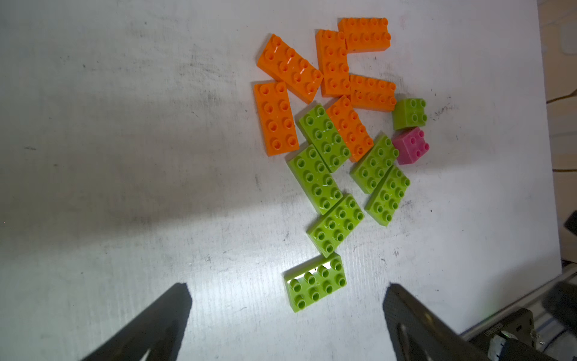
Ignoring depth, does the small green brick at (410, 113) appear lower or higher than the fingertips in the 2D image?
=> Higher.
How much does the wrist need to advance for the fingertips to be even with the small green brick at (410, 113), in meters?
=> 0.18 meters.
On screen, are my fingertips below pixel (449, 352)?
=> No.
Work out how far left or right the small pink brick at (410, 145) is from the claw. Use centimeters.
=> Right: 14 centimeters.
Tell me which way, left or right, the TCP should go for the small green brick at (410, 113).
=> Right.
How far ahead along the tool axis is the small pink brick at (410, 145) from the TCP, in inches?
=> 6 inches.
